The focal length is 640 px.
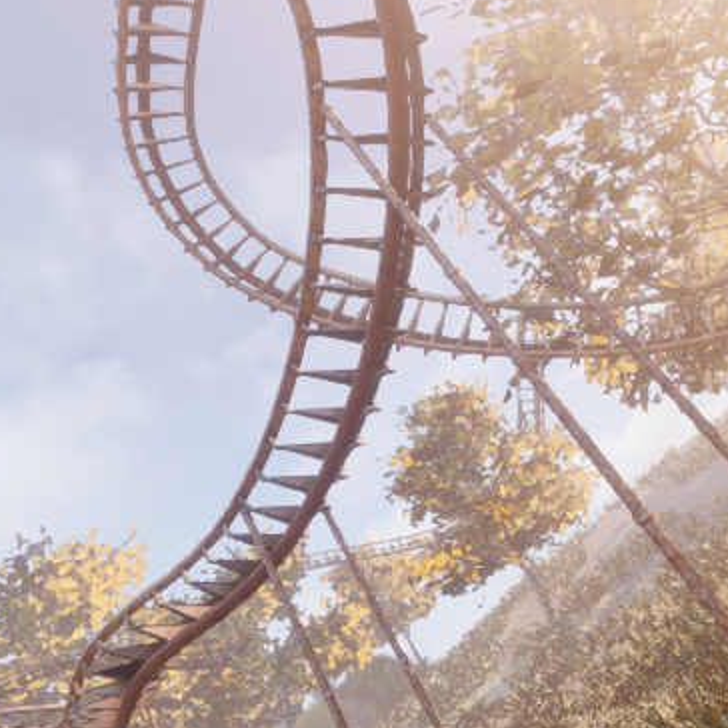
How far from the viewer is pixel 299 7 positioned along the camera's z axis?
34.7 ft

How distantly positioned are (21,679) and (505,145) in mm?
53615

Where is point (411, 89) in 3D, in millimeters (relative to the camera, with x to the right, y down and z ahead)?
(871, -4661, 11017)

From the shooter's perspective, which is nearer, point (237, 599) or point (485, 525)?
point (237, 599)

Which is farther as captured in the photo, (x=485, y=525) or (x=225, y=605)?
(x=485, y=525)

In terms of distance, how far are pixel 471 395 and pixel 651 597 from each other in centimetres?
1432

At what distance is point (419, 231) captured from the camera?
29.9ft

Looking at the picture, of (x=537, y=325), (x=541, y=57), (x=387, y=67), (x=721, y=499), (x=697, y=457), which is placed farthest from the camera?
(x=697, y=457)

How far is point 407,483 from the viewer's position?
36118 millimetres

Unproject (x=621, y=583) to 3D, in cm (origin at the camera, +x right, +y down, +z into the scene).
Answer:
(1679, 1421, 3952)

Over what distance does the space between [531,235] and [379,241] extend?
281cm

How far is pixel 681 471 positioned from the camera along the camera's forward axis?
56236mm

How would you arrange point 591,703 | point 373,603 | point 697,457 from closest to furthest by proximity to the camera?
point 373,603, point 591,703, point 697,457

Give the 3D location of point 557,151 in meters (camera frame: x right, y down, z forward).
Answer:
(4.41, -4.76, 14.15)

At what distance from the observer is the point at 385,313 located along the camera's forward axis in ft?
38.3

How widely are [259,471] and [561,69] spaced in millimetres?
13050

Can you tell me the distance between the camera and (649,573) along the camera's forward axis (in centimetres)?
3633

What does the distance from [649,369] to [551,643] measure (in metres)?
33.9

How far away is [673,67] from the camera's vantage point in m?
13.7

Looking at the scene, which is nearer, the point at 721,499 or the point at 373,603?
the point at 373,603

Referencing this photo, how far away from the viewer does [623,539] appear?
50.9 meters

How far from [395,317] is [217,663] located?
133 feet

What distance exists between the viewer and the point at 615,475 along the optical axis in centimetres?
688
